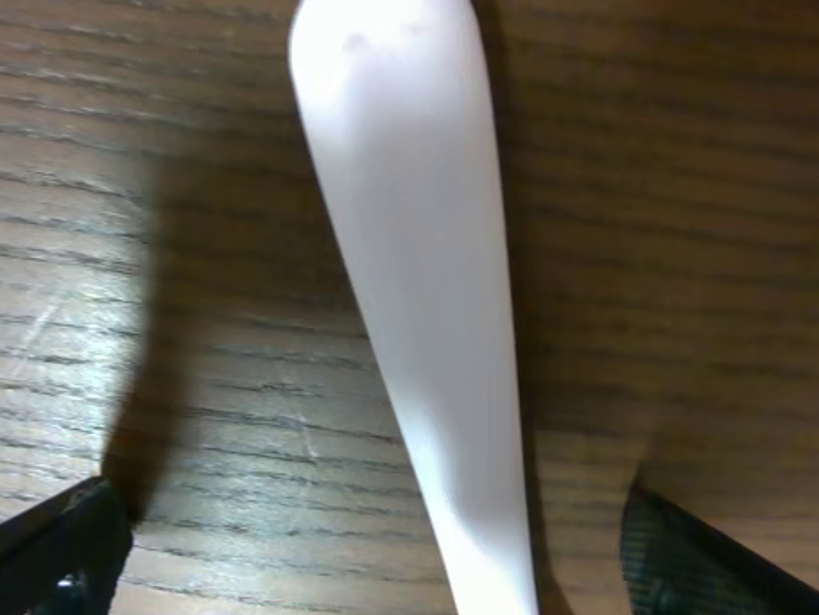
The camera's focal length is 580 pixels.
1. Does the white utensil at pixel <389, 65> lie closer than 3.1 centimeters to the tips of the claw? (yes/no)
no
